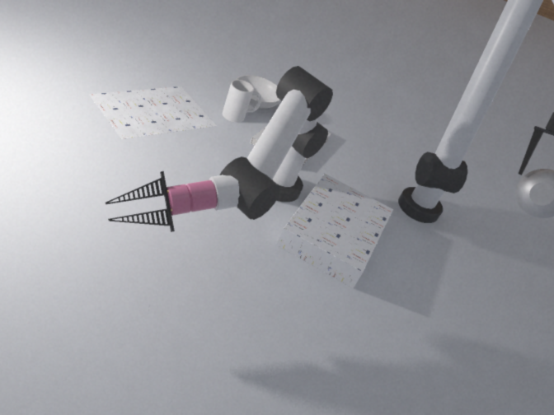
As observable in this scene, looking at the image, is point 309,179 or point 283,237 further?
point 309,179

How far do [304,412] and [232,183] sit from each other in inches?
16.99

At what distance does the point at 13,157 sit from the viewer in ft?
4.086

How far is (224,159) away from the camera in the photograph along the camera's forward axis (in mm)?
1495

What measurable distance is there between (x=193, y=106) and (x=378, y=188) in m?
0.586

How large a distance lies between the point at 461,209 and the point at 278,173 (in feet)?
1.962

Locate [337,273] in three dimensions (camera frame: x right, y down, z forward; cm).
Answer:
(13.5, 14.8, 127.4)

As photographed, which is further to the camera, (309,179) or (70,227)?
(309,179)

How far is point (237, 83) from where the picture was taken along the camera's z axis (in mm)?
1636

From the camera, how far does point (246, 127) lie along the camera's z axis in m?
1.649

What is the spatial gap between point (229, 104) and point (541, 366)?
1023mm

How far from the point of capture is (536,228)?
5.650 ft

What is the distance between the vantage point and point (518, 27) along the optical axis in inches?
51.73

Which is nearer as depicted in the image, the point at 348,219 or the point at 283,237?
the point at 283,237

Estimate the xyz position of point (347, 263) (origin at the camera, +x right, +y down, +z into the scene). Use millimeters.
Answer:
(154, 124, 1250)

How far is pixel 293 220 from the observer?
1302 mm

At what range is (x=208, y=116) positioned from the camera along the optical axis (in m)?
1.627
